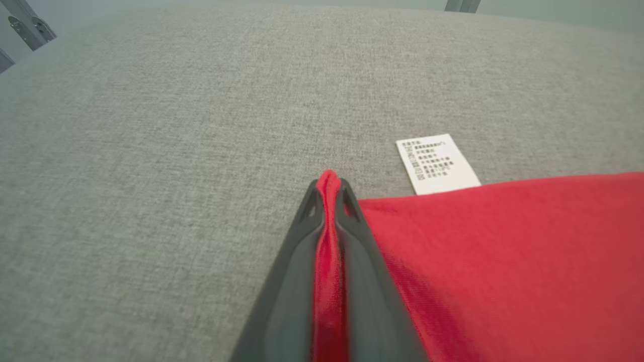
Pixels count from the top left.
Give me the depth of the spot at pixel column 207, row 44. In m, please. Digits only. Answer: 0.18
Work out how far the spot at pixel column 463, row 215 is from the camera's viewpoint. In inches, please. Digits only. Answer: 4
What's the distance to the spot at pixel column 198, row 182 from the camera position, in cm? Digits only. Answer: 11
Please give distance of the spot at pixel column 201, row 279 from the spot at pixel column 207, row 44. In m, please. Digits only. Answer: 0.17
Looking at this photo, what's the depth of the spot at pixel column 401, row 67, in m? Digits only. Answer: 0.15
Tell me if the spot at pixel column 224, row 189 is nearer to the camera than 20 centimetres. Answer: Yes.
